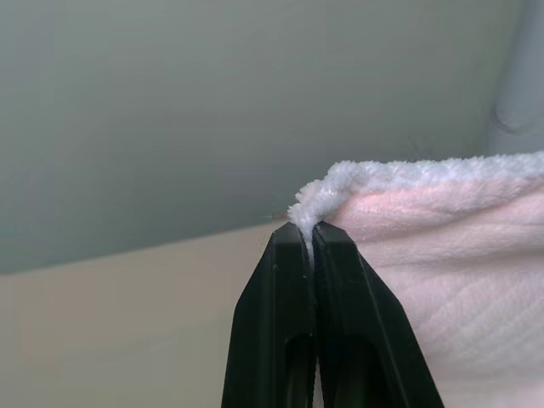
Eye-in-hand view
The picture puts the spot at <456, 354> at a depth of 120 millimeters.
Comparing the spot at <387, 323> and the spot at <375, 167>, the smaller distance from the camera belongs to the spot at <387, 323>.
From the viewpoint, the spot at <502, 228> is farther than the spot at <314, 246> by approximately 22 millimeters.
From the viewpoint of this photo, the spot at <512, 304> is 118 millimeters away.
The vector from the spot at <408, 229> to the spot at <375, 167> has a length of 23 millimeters.
From the lens, the spot at <408, 229> is about 102 millimeters away.
